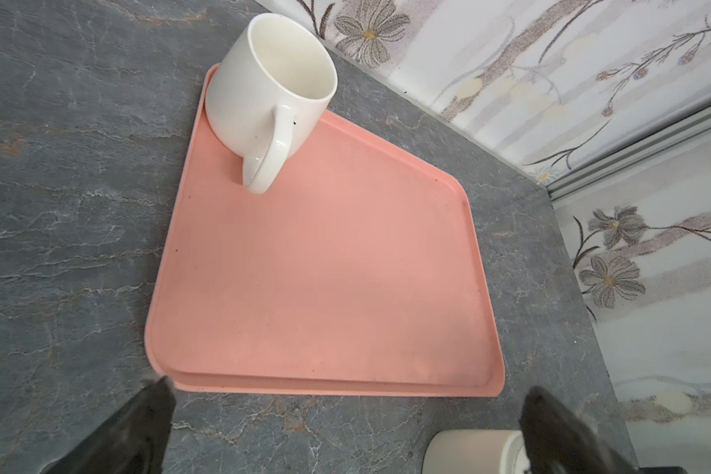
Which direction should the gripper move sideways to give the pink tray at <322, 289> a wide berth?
right

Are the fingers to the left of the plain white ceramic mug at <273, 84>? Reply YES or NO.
NO

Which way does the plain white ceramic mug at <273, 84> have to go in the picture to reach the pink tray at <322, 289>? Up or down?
down

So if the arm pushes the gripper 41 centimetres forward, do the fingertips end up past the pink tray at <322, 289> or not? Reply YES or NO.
YES

